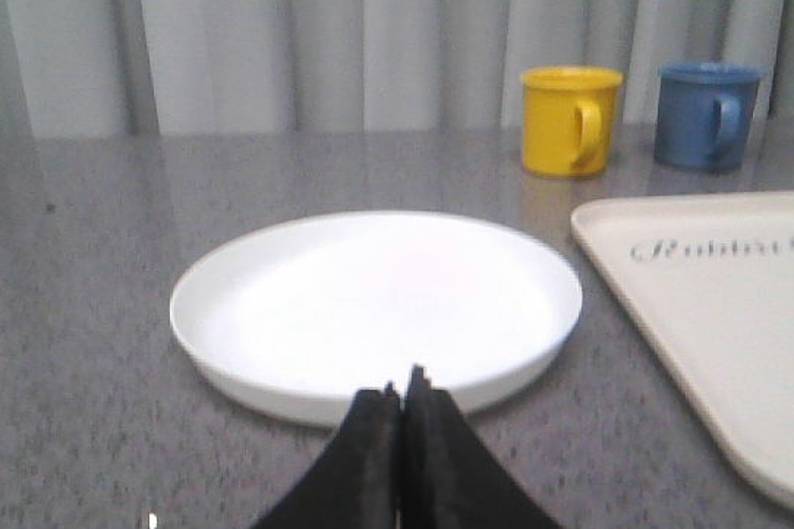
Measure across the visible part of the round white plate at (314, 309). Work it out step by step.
Physical size ≈ 17.7 cm
Edges: (176, 337), (580, 293)
Apparent size = √((580 - 176)² + (337 - 293)²) = 406 px
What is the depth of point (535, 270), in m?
0.369
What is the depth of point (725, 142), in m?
0.545
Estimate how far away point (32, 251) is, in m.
0.440
